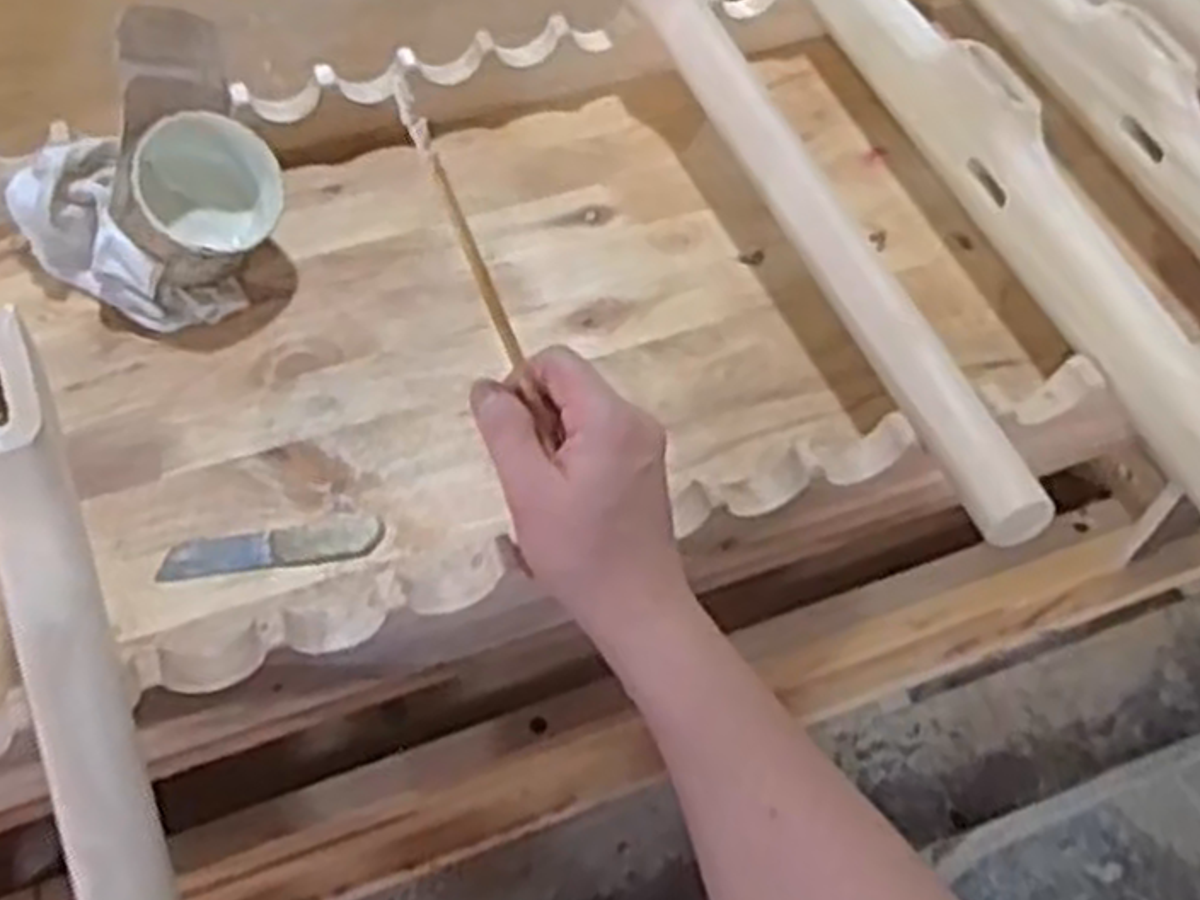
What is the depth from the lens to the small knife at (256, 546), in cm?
58.2
